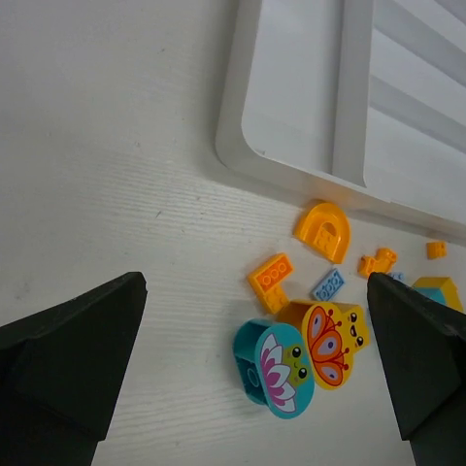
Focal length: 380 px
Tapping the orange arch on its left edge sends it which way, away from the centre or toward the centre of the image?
Away from the centre.
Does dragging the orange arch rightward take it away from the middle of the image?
Yes.
